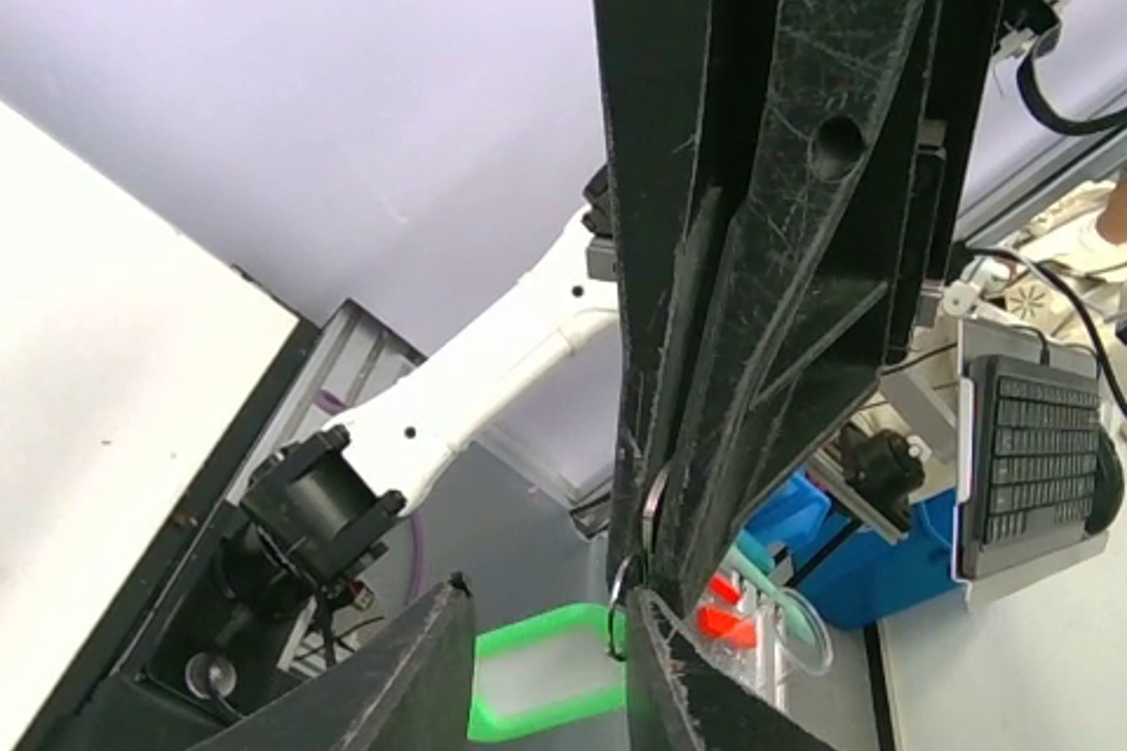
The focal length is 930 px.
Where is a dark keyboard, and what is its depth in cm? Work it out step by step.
Pixel: (1036, 411)
Endpoints: (1024, 559), (1039, 365)
Size in the image = sqrt((1039 - 1024)**2 + (559 - 365)**2) = 195 px
Real size ~ 13.9 cm
Depth = focal length * real size / size in the image = 930 * 13.9 / 195 = 66.3 cm
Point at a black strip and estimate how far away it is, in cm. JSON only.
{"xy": [170, 545], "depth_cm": 57.9}
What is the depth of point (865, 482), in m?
1.420
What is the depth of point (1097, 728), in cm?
219.2
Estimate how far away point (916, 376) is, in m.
0.751
